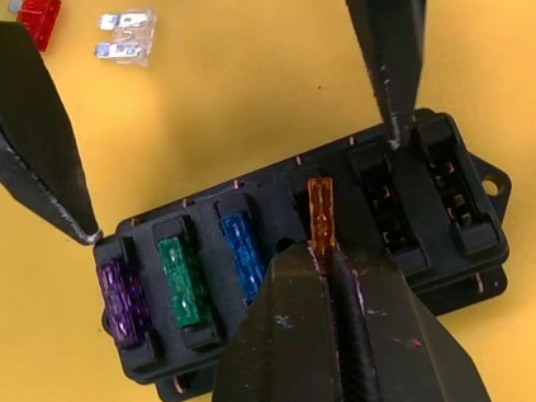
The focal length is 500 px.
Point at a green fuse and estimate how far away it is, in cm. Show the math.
Pixel: (190, 293)
Endpoints: (173, 236), (196, 324)
Size in the image = √((196 - 173)² + (324 - 236)²) = 91 px
Actual size ≈ 2.1 cm
Distance from the camera = focal length · actual size / size in the image = 500 · 2.1 / 91 = 11.5 cm
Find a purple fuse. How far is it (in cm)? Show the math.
Pixel: (124, 308)
Endpoints: (113, 259), (134, 344)
Size in the image = √((134 - 113)² + (344 - 259)²) = 88 px
Actual size ≈ 2.0 cm
Distance from the camera = focal length · actual size / size in the image = 500 · 2.0 / 88 = 11.4 cm
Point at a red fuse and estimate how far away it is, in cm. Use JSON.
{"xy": [38, 12], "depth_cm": 15.5}
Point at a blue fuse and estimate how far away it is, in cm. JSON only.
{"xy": [237, 230], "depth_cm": 11.3}
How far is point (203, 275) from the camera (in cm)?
11.7
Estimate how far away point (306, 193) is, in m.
0.114
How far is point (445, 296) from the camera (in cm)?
11.6
